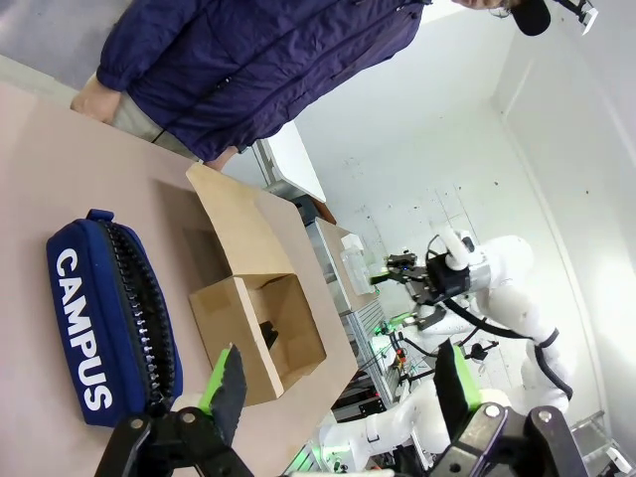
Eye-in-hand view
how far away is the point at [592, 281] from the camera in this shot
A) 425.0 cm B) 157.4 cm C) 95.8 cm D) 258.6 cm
D) 258.6 cm

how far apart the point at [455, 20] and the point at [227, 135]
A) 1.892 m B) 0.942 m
A) 1.892 m

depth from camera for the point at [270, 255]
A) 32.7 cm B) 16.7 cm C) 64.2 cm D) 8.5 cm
C) 64.2 cm

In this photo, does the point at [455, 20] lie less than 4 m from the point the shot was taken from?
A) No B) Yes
B) Yes

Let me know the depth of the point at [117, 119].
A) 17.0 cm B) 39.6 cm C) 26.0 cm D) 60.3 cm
D) 60.3 cm

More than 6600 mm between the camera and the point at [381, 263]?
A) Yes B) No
B) No

